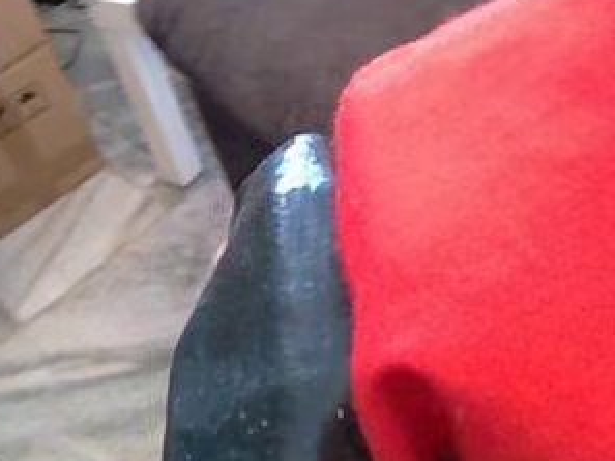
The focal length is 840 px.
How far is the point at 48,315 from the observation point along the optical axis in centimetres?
109.6

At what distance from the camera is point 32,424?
983 mm

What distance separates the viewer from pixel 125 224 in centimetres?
118.8

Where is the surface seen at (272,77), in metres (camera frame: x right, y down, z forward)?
(-0.023, -0.097, 0.529)

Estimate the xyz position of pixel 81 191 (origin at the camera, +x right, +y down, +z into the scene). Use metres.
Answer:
(-0.343, -0.060, 1.260)

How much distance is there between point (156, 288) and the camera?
43.04 inches

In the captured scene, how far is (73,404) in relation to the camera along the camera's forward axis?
3.255ft

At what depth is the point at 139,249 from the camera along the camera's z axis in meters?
1.149

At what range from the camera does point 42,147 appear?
1.208 metres

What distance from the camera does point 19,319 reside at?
1.103 m

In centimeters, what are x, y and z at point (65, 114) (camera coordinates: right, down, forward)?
(-35.8, -17.0, 121.7)

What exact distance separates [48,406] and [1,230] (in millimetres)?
331

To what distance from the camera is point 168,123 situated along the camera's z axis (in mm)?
1152

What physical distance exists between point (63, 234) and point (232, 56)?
735 mm
